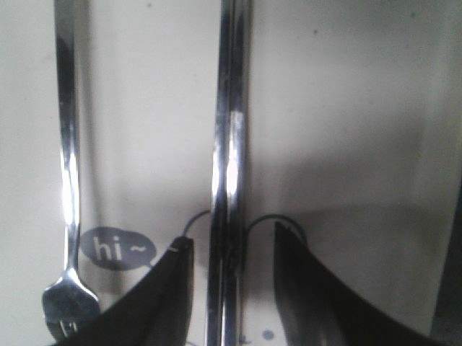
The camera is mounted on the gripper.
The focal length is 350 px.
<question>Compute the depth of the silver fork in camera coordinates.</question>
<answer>5.2 inches</answer>
